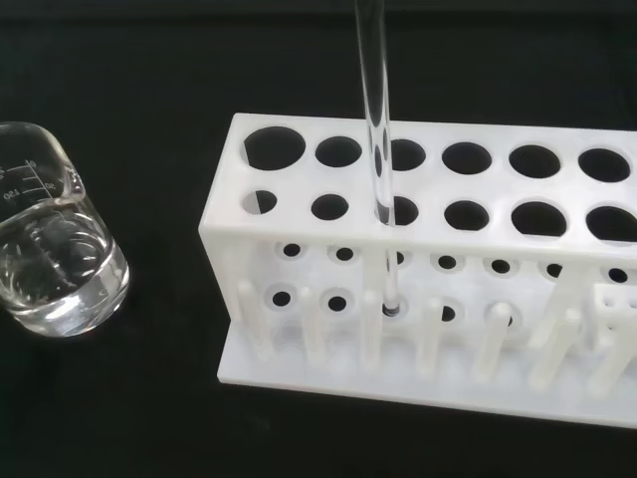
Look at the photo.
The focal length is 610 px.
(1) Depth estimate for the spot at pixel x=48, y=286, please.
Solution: Looks like 12.0 inches.
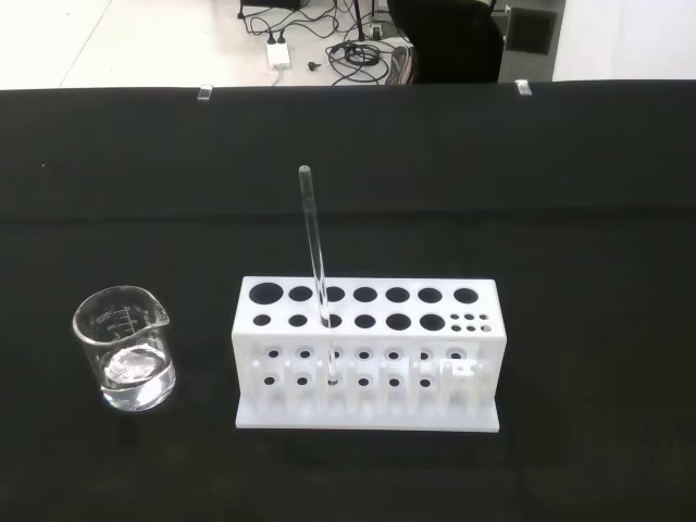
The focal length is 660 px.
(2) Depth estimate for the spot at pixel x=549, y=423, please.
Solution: Looks like 23.1 inches.
